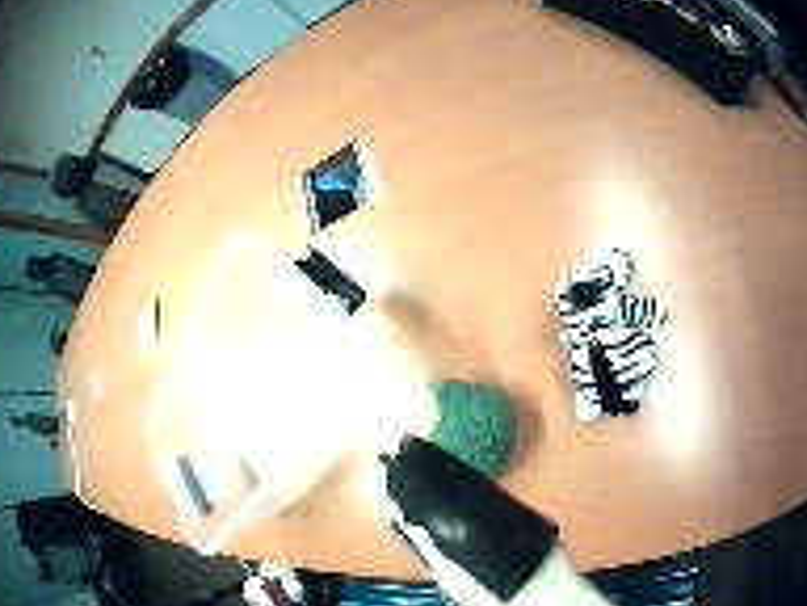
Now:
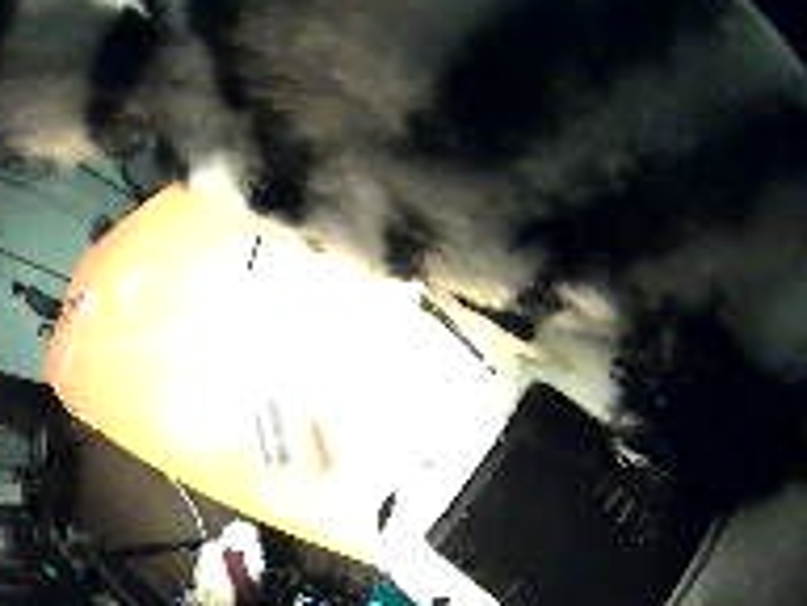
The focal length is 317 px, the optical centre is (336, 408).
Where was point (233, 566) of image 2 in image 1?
[275, 595]
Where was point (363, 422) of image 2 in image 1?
[268, 446]
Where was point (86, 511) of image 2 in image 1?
[153, 589]
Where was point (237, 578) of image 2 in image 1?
[282, 605]
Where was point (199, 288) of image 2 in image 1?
[134, 369]
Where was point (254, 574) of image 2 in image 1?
[295, 596]
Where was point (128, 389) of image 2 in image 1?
[121, 477]
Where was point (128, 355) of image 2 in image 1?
[112, 448]
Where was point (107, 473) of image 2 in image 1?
[155, 551]
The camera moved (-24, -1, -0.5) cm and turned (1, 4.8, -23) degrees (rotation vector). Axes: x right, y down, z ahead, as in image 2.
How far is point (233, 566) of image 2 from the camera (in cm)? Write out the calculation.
Same point in image 1: (275, 595)
Lens distortion: too large to triangulate
Depth ≈ 117.7 cm
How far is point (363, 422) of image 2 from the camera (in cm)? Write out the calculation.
Same point in image 1: (268, 446)
Lens distortion: small
With the camera's turn undone = (268, 446) rotated by (-1, -4.8, 23) degrees = (229, 417)
Disparity in x = 229 - 363 = -134 px
Pixels from centre = 229 - 336 = -107 px
Depth = (focal length · move right - pixels from centre · move ahead) / disparity = (317 · (-24) - (-107) · (-0.5)) / (-134) = (-7608 - 53.5) / (-134) = -7661.5 / (-134) = 57.2 cm
